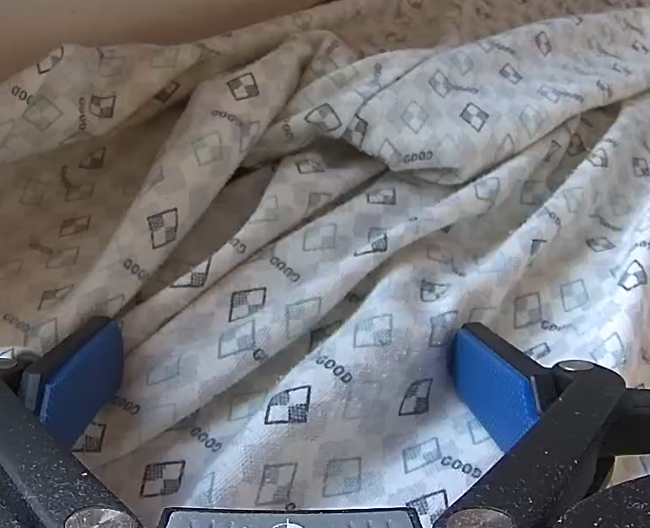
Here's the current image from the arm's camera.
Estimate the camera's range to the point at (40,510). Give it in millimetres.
65 millimetres.
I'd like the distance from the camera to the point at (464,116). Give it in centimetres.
20.8 centimetres.
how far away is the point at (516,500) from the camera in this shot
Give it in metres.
0.070 metres.
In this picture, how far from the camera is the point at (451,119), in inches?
8.1 inches.
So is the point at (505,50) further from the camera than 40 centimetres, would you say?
No.
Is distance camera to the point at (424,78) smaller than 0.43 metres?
Yes.
